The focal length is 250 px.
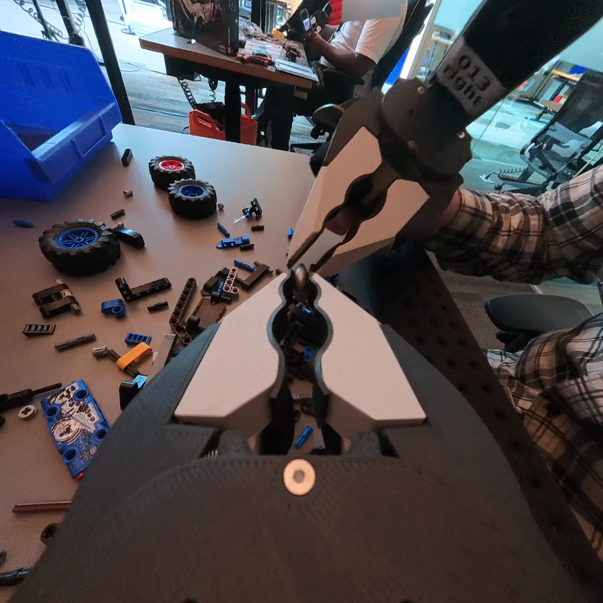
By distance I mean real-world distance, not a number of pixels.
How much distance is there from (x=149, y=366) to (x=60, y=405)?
52 mm

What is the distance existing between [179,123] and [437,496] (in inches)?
114.79

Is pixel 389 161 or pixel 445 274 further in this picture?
pixel 445 274

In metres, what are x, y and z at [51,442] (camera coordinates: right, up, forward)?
(-0.153, -0.086, 0.155)

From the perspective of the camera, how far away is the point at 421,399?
2.68 inches

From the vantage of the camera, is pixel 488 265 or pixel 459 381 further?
pixel 488 265

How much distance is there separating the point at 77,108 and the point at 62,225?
10.68 inches

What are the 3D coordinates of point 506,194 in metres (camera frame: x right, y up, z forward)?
(0.260, 0.136, 0.321)

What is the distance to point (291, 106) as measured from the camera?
1.537 m

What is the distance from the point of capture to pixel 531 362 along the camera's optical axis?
1.017ft

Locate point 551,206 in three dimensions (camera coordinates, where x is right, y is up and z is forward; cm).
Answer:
(30.4, 11.5, 30.7)

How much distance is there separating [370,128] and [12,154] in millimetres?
328

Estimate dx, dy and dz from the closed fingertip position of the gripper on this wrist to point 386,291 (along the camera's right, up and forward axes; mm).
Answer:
(88, -5, 111)

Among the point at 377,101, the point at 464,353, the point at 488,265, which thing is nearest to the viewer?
the point at 377,101

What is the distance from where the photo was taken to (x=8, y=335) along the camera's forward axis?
189mm

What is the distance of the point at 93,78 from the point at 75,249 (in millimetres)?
305

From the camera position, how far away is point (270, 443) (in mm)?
171

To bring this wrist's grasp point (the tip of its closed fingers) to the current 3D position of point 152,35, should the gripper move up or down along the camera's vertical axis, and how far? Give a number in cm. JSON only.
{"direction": "up", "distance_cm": 118.3}

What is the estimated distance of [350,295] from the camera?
272mm

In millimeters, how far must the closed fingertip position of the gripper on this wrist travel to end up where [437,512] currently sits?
122

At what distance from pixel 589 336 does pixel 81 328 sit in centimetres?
47.7

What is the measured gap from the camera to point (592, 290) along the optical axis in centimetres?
174.2

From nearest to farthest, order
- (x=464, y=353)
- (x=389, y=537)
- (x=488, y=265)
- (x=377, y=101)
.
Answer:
(x=389, y=537) < (x=377, y=101) < (x=464, y=353) < (x=488, y=265)

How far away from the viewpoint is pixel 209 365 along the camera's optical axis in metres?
0.078

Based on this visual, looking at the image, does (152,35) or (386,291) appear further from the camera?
(152,35)

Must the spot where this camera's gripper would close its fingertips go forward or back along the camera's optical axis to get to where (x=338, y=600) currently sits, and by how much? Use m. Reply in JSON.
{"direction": "back", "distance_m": 0.115}

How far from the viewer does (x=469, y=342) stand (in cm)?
24.0
